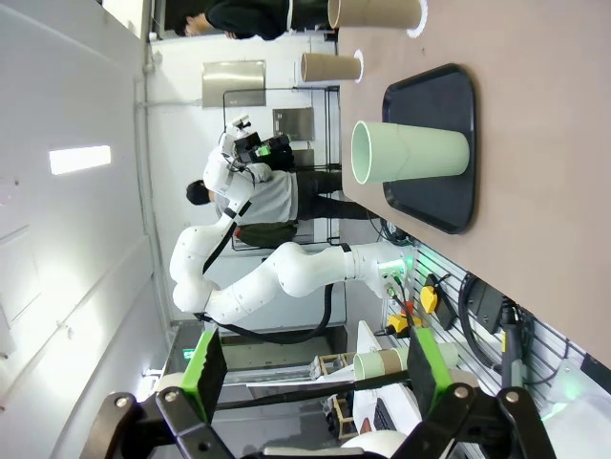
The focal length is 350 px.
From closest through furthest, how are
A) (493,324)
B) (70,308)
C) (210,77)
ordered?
(493,324), (70,308), (210,77)

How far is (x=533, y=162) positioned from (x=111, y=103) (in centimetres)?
411.3

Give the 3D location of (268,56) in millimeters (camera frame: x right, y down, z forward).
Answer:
(-519, -2407, 4163)

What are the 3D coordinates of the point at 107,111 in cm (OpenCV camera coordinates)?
(-220.6, -139.6, 319.9)

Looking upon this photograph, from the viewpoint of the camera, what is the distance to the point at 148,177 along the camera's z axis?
4441 mm

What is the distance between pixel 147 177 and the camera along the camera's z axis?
4348 mm

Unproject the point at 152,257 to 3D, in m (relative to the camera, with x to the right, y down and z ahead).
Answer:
(-2.170, 0.269, 4.510)

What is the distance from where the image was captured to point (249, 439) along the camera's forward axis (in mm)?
2862

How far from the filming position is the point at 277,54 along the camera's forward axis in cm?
415.7

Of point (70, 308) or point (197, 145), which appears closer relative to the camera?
point (70, 308)

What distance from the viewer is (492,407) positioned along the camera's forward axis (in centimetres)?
9.2

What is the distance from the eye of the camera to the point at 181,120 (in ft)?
14.315

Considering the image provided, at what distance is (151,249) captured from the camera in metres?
4.537

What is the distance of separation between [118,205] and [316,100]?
277.4 cm

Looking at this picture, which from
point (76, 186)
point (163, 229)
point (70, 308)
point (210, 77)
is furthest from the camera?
point (163, 229)

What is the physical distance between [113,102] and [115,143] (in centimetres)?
48.8

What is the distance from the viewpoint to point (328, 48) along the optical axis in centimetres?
411.5

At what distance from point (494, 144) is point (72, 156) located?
325.2 cm

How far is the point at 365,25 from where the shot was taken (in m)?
0.526

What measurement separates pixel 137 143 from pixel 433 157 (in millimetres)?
4586

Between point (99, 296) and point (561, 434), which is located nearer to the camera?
point (561, 434)

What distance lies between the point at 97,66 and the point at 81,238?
71.90 inches
